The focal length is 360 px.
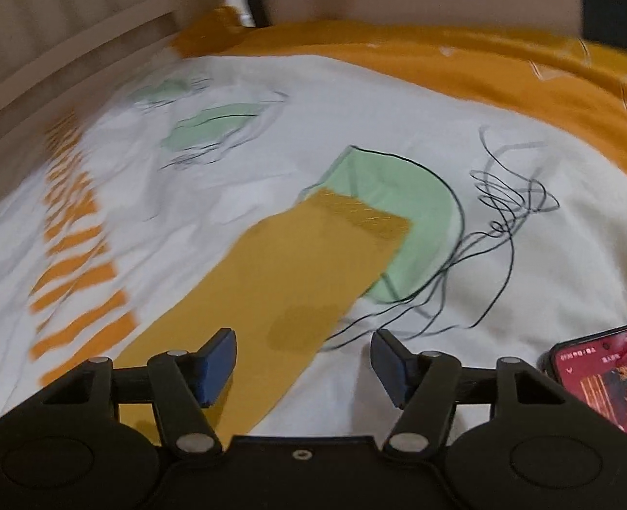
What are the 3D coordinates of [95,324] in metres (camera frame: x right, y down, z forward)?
(-0.140, 0.045, 0.201)

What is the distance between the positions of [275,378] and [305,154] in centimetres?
16.7

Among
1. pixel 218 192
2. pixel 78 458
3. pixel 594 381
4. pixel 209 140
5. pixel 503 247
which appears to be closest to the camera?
pixel 78 458

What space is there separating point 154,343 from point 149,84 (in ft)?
1.775

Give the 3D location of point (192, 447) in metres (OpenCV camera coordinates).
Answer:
(-0.021, 0.033, 0.054)

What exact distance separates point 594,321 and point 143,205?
0.319 metres

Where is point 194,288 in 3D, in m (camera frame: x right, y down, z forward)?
(-0.067, 0.019, 0.196)

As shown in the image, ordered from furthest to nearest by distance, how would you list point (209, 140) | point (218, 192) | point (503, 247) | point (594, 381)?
point (209, 140), point (218, 192), point (503, 247), point (594, 381)

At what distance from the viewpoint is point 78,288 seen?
228mm

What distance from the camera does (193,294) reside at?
193 mm

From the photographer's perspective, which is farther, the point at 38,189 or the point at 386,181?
the point at 38,189

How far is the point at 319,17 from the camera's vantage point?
0.562 meters

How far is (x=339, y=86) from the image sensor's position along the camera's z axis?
1.017 ft

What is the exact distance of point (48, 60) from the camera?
0.644 meters

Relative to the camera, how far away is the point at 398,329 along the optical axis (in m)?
0.144

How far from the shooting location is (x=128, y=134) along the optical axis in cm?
39.3

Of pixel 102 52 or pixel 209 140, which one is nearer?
pixel 209 140

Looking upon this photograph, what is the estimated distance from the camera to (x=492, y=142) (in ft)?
0.702

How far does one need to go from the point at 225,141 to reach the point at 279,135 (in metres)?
0.055

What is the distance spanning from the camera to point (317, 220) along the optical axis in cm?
20.3

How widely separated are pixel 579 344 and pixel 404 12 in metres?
0.513

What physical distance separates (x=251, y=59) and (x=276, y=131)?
0.213m

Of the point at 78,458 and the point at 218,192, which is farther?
the point at 218,192
